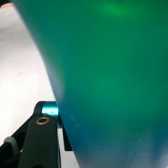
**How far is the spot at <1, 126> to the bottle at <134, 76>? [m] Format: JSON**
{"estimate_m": 0.196}

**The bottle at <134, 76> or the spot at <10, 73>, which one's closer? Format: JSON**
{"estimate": "bottle at <134, 76>"}

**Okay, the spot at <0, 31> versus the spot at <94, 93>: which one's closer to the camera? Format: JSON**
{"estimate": "spot at <94, 93>"}

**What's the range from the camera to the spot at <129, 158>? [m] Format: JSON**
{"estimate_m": 0.069}

